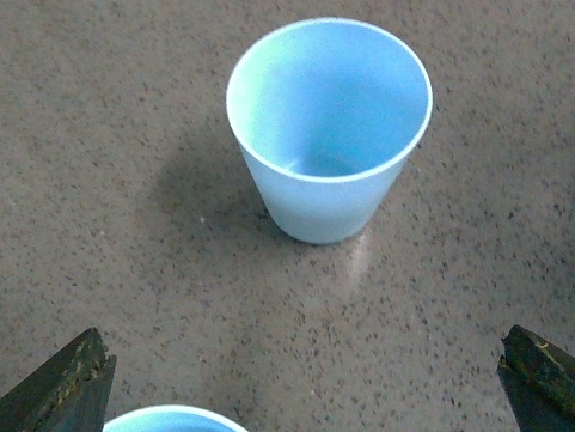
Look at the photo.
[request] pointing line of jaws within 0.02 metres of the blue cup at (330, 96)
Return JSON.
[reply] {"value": false}
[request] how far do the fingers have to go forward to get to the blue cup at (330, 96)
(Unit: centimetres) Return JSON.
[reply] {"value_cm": 14.2}
